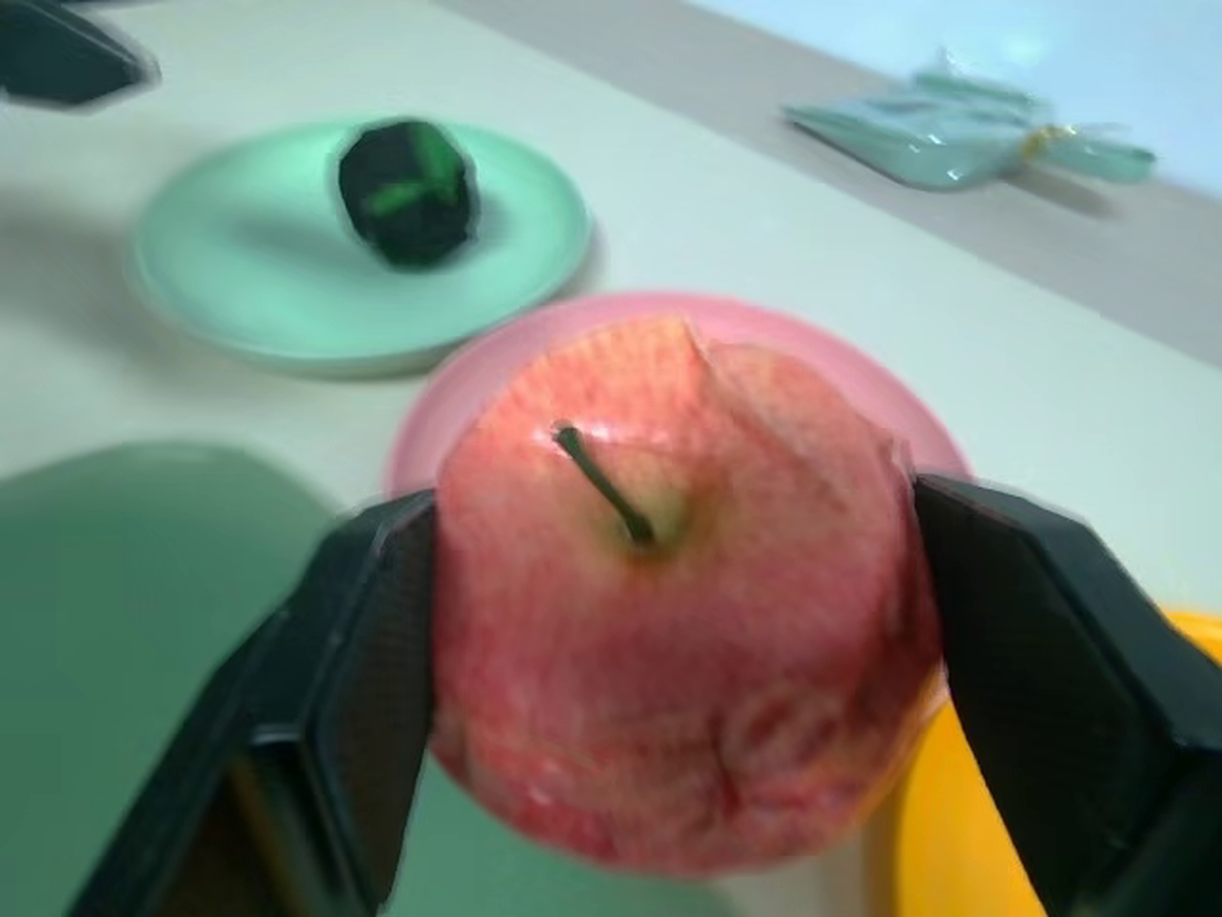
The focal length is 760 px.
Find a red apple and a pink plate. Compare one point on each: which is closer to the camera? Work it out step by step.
Red apple: pixel (690, 650), depth ≈ 8.0 cm
Pink plate: pixel (489, 358), depth ≈ 29.4 cm
Compare the depths: 8.0 < 29.4
Closer: red apple
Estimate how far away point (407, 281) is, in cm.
34.2
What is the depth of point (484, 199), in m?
0.388
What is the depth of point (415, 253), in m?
0.336
